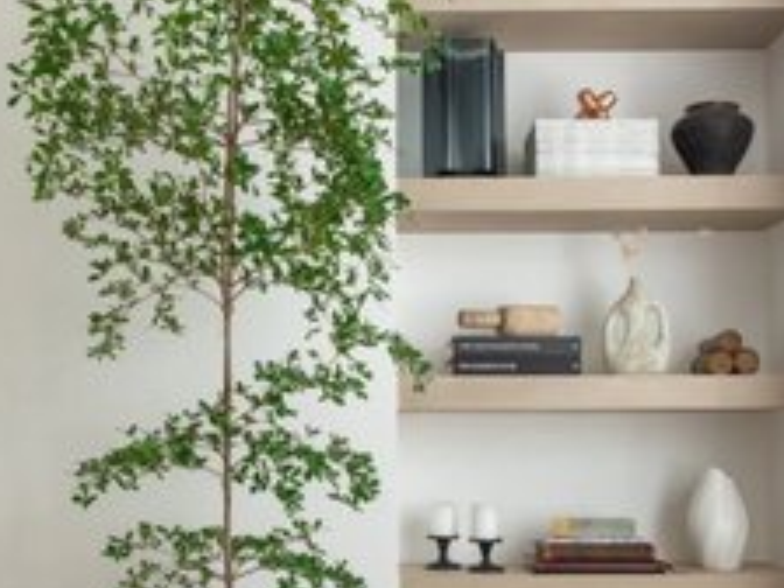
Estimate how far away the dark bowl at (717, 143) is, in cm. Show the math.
Endpoints: (669, 136), (753, 136)
Actual size ~ 18.2 cm
Size in the image = 753 - 669 = 84 px
Focal length ~ 1360 px
Distance from the camera = focal length * actual size / size in the image = 1360 * 18.2 / 84 = 294.7 cm
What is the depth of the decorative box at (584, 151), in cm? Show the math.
Endpoints: (525, 147), (660, 147)
Actual size ~ 29.1 cm
Size in the image = 660 - 525 = 135 px
Distance from the camera = focal length * actual size / size in the image = 1360 * 29.1 / 135 = 293.2 cm
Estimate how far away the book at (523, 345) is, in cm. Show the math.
Endpoints: (449, 346), (581, 346)
Actual size ~ 28.4 cm
Size in the image = 581 - 449 = 132 px
Distance from the camera = focal length * actual size / size in the image = 1360 * 28.4 / 132 = 292.6 cm
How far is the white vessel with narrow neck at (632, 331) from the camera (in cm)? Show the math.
Endpoints: (635, 276), (635, 374)
Actual size ~ 21.5 cm
Size in the image = 374 - 276 = 98 px
Distance from the camera = focal length * actual size / size in the image = 1360 * 21.5 / 98 = 298.4 cm
